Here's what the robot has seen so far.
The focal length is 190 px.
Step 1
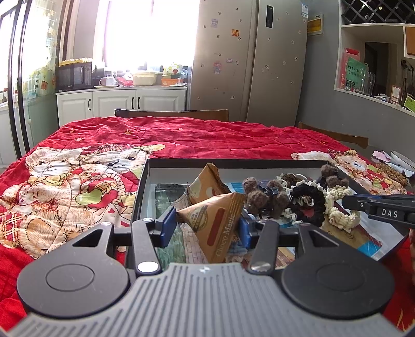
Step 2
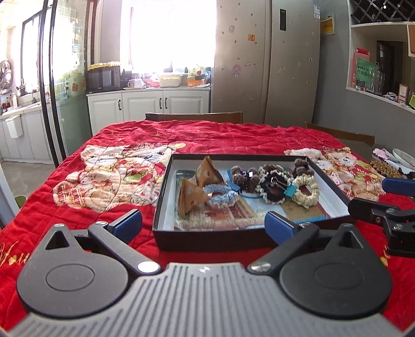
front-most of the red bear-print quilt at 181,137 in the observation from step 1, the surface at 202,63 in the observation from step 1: The red bear-print quilt at 181,137 in the observation from step 1
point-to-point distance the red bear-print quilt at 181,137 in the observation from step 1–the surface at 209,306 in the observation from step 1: 43 cm
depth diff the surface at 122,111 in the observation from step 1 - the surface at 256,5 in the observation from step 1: -38 cm
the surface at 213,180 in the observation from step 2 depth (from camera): 35 cm
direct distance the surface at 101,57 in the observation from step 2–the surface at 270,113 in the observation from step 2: 209 cm
